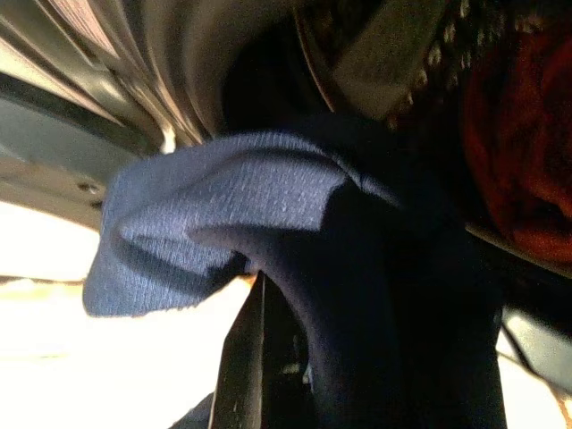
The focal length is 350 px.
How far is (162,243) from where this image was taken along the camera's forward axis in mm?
90

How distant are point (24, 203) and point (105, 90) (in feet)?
0.237

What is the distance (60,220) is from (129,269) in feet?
0.424

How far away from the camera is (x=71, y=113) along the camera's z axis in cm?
15.1

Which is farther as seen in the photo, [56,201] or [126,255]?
[56,201]

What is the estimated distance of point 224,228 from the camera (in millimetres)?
81

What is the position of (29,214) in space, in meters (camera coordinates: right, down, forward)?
(-0.132, 0.000, 0.180)

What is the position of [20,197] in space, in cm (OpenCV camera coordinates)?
(-12.6, -0.8, 16.6)

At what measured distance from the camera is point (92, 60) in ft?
0.451

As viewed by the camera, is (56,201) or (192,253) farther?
(56,201)

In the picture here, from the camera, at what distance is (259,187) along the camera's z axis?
79 mm

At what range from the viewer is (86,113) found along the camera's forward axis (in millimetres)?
156

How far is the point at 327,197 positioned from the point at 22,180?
0.147 m

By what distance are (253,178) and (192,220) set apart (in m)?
0.018

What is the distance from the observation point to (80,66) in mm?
141

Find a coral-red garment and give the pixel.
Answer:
(523,152)

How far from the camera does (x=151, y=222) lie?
0.086 metres

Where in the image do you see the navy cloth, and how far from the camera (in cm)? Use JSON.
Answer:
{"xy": [268, 206], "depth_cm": 7.9}
